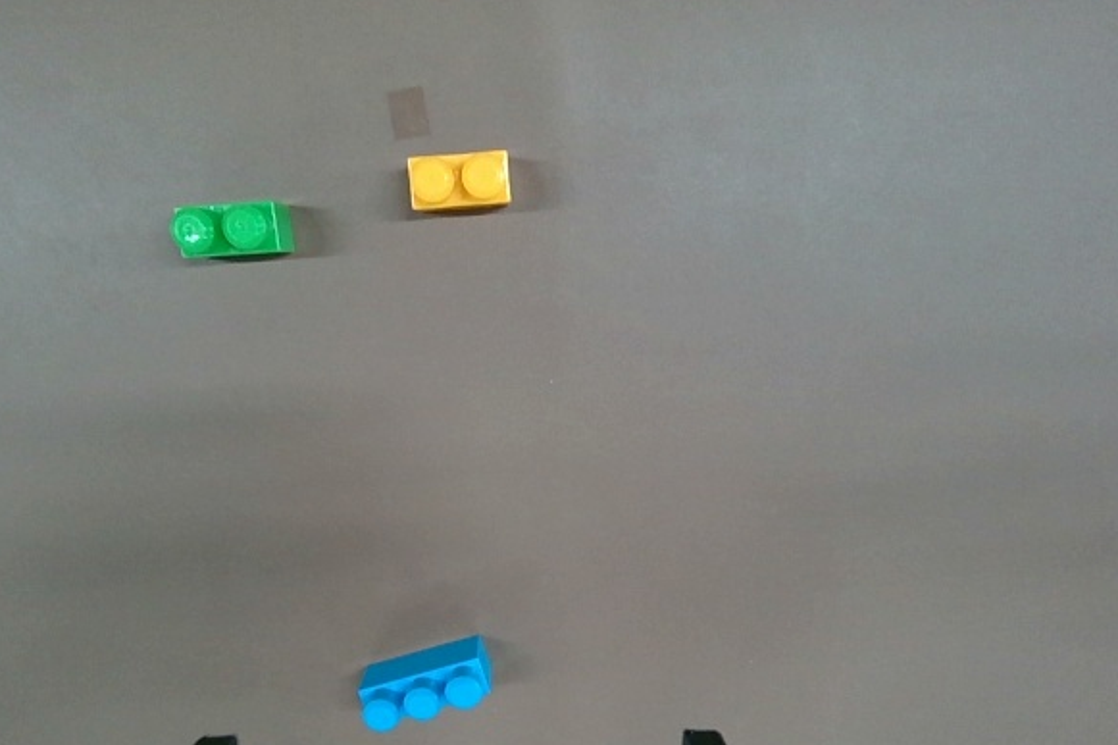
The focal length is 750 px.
With sorted(objs, key=lambda o: o.x), would the green two-stud brick seen at [233, 230] appear after or before a detection at the image's centre column?

Before

Seen from the camera, does reaching the green two-stud brick seen at [233, 230] from its right put the hand between the block seen at [422, 682] and the green two-stud brick seen at [233, 230]?

Yes

